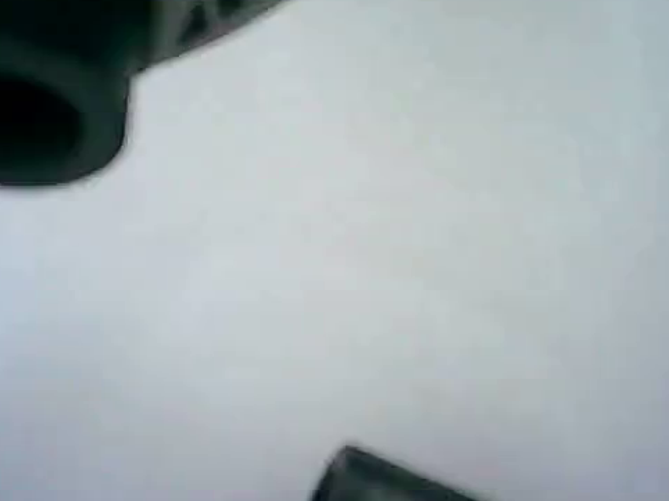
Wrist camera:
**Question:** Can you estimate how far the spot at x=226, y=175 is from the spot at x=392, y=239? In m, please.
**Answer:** approximately 0.05 m

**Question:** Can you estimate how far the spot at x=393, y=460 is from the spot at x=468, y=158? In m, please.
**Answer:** approximately 0.11 m

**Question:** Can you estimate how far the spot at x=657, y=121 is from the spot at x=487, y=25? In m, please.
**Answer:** approximately 0.05 m

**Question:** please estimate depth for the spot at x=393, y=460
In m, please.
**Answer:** approximately 0.23 m

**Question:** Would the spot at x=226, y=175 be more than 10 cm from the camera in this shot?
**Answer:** yes

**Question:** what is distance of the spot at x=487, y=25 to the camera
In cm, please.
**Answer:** approximately 17 cm

